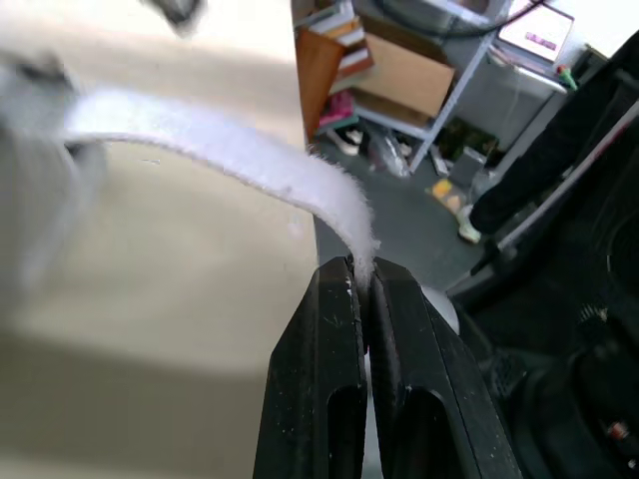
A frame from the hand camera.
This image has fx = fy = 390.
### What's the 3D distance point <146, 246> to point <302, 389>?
about 8.1 centimetres

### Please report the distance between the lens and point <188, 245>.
about 12.7 centimetres

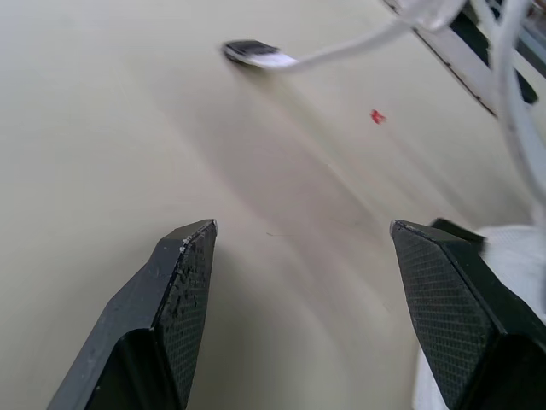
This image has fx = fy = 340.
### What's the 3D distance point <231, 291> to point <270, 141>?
about 7.2 centimetres

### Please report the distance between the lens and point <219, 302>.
about 9.5 centimetres

